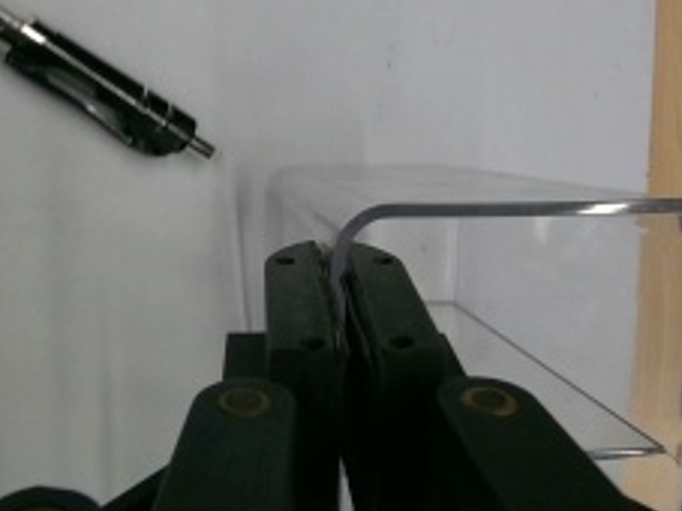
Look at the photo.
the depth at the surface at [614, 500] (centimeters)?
That's 6 centimeters.
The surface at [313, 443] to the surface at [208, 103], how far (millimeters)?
About 134 millimeters, straight-line.
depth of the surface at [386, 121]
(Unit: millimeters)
I'd estimate 234 millimeters.
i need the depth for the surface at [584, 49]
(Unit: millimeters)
About 306 millimeters.
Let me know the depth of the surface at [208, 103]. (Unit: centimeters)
Depth: 19 centimeters.
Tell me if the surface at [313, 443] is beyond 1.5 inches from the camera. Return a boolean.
True
